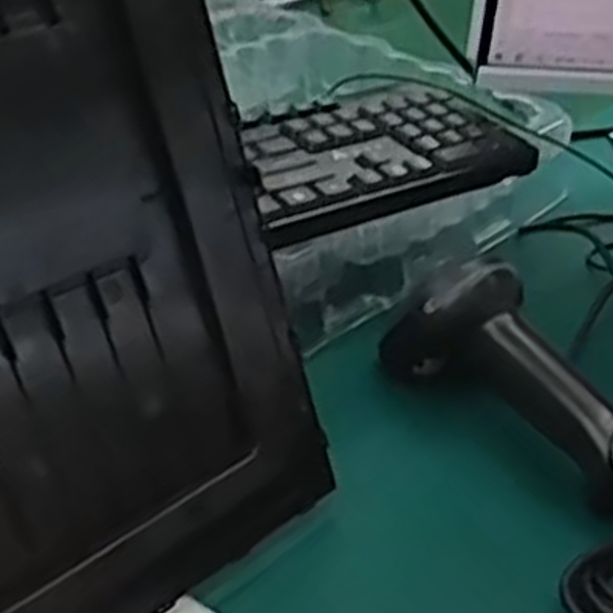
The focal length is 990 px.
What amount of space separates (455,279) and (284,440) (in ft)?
0.45

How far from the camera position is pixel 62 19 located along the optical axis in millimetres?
364

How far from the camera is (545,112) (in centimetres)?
72.1

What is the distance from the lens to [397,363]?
54.1 cm

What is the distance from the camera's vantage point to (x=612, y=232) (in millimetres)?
694

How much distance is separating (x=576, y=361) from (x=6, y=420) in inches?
13.29

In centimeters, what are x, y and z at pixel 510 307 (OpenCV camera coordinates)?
(10.5, 0.0, 50.8)

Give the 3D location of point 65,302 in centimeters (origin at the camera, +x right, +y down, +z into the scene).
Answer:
(-8.3, 0.0, 36.7)

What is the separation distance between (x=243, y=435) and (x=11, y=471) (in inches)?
3.90

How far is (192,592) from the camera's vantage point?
1.356 ft

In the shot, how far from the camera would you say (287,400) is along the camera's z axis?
0.44 meters

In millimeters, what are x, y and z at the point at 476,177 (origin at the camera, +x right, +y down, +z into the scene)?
(102, -76, 599)

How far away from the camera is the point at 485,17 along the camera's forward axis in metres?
0.64

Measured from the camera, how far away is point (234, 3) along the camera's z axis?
3.019 feet

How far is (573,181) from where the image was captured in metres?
0.71
